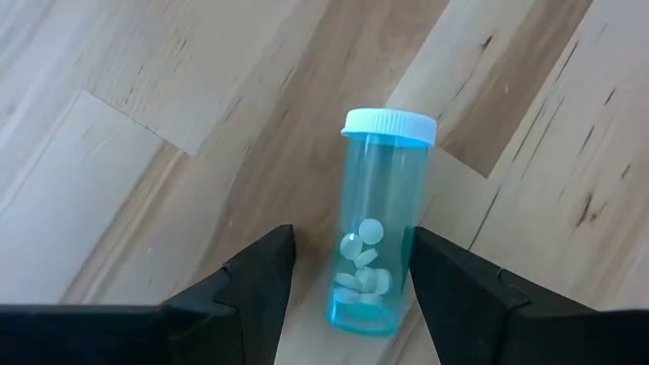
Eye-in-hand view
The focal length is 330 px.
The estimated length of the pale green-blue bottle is 66 millimetres.
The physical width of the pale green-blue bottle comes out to 24 millimetres.
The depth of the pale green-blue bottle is 98 millimetres.
